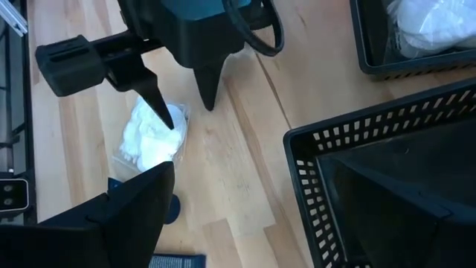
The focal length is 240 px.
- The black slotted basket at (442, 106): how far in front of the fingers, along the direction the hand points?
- 56 mm
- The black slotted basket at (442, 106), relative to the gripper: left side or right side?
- right
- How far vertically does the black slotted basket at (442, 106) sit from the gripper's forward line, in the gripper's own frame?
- 17 mm up
